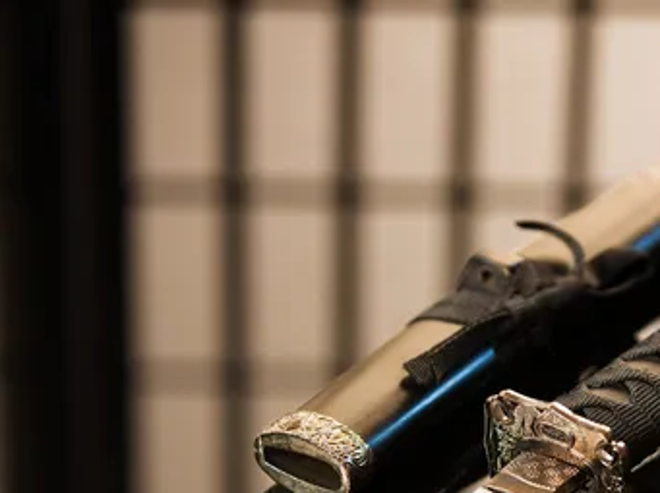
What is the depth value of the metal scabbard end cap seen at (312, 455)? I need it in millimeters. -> 842 millimeters or so.
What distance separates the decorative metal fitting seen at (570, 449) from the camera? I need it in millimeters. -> The camera is 781 millimeters from the decorative metal fitting seen at (570, 449).
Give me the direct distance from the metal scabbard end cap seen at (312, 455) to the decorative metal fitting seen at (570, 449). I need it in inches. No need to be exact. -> Somewhere around 5 inches.
